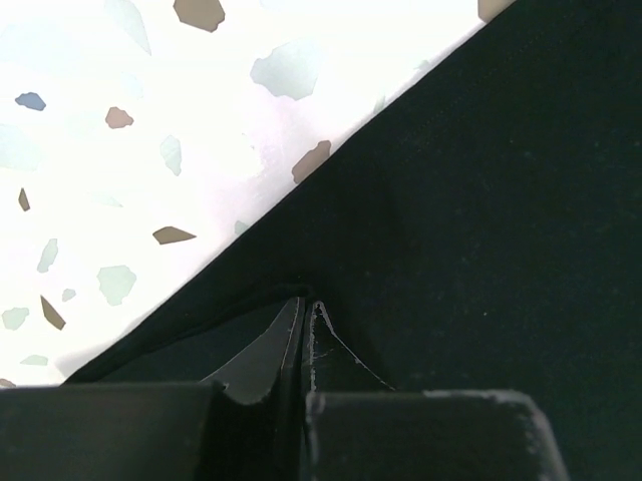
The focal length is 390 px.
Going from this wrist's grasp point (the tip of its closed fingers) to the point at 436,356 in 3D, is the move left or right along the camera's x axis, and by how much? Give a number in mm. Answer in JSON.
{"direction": "right", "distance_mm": 59}

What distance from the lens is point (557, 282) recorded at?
0.167 metres

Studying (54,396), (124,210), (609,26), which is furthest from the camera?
(124,210)

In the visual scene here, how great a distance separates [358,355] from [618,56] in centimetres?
15.6

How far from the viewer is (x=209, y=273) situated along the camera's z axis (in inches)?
6.79

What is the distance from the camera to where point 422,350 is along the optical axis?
0.180m

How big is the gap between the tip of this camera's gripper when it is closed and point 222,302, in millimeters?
48

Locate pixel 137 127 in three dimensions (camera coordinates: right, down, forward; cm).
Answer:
(-7.6, -4.6, 15.5)

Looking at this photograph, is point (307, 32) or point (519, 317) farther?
point (519, 317)

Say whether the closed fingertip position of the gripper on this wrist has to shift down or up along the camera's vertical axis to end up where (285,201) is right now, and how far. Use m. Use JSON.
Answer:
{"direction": "up", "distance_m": 0.041}

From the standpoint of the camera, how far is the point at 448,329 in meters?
0.176

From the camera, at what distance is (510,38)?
13.8 centimetres

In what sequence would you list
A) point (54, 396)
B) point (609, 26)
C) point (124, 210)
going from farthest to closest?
point (124, 210)
point (609, 26)
point (54, 396)

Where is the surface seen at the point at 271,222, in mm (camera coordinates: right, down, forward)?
(-23, -9, 163)

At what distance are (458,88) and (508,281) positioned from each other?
8.3 centimetres

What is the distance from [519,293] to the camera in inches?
6.66

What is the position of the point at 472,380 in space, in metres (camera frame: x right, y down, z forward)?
(0.069, 0.065, 0.184)

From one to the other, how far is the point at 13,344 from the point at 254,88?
174 mm

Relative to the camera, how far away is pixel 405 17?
13.8 centimetres

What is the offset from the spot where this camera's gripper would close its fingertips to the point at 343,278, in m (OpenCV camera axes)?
(0.015, -0.010, 0.022)

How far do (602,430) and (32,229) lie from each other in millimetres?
284

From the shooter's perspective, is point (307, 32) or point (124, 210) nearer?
point (307, 32)

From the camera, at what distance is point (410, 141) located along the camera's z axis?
15.1cm

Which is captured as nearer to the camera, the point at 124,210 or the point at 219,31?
the point at 219,31

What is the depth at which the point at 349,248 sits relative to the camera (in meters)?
0.166

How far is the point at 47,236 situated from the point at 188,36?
0.353 ft

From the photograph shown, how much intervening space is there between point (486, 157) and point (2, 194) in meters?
0.203
